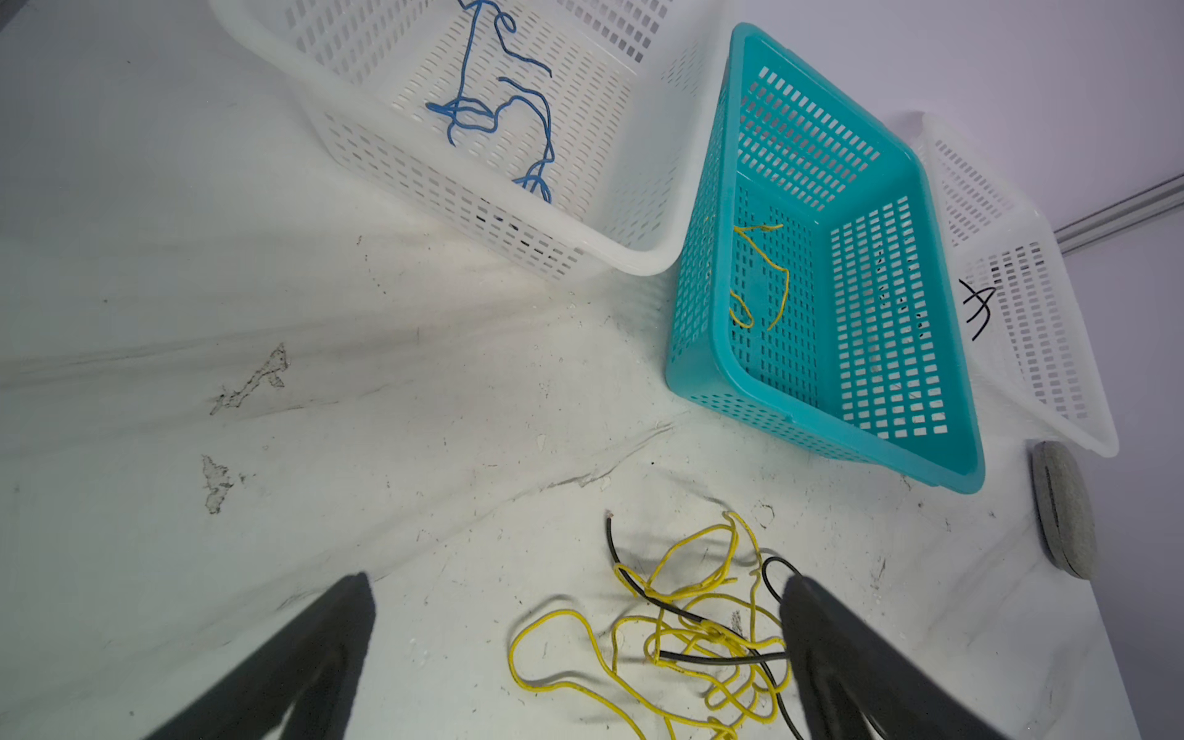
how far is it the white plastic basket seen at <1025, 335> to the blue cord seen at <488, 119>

69 cm.

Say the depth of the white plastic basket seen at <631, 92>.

44 cm.

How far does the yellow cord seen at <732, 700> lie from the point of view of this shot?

28 cm.

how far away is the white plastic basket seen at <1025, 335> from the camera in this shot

53 cm.

